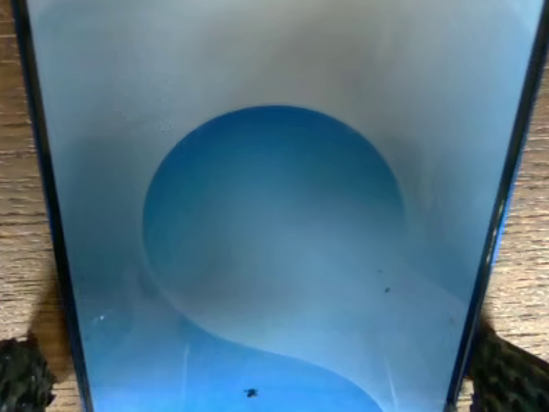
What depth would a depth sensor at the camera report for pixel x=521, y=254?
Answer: 9.0 centimetres
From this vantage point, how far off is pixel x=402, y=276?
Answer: 8.5 centimetres
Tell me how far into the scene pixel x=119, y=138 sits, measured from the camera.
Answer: 7.5 centimetres
